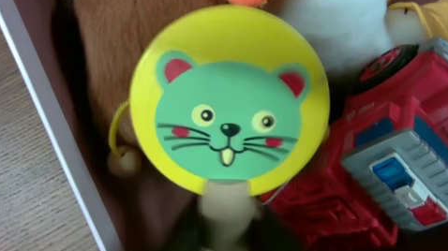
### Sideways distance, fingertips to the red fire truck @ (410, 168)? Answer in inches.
2.5 inches to the right

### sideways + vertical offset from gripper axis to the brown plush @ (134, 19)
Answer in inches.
1.2 inches to the left, then 2.2 inches up

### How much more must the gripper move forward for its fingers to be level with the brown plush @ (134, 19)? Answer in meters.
approximately 0.028 meters

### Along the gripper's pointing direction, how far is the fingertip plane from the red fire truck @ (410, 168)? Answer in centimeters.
approximately 1.5 centimeters

